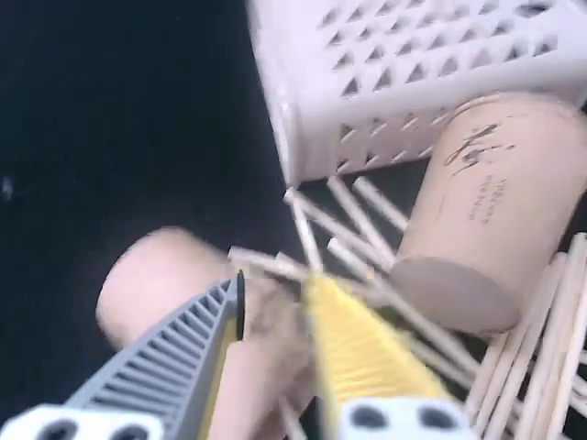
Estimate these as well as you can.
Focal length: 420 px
**How far from the camera would you say pixel <291, 222> is? [metres] Round it. Tell me briefly.**
The depth at pixel <291, 222> is 0.25 meters.

**Does the gap between the lens and pixel <282, 170> exceed 0.4 meters?**
No

**I want to know how far pixel <92, 183> is from the camera. [metres] Round it. Tell me briefly.**
The z-distance from the camera to pixel <92, 183> is 0.27 meters.

**Which lies at a shorter distance from the camera: pixel <437, 226> or pixel <183, 334>? Use a full sentence.**
Between pixel <183, 334> and pixel <437, 226>, the nearer to the camera turns out to be pixel <183, 334>.

**Report the depth value at pixel <508, 410>. [metres] Round it. Use a full sentence.**
From where the picture was taken, pixel <508, 410> is about 0.19 meters away.

**Camera-to-pixel <435, 332> range? [metres] Round it. Use a full sentence.**
From where the picture was taken, pixel <435, 332> is about 0.20 meters away.

**What is the distance between pixel <291, 222> and pixel <183, 334>, measured point to point? [metres] Round it. Tell me briefly.**
The 3D distance between pixel <291, 222> and pixel <183, 334> comes to 0.15 meters.

